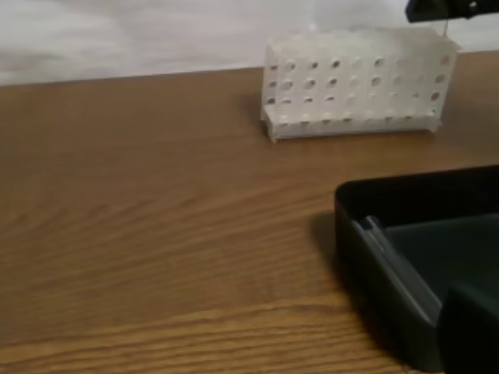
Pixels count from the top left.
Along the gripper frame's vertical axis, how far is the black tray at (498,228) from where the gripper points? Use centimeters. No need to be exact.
Down: 16 cm.
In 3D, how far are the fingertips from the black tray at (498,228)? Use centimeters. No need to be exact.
37 cm.
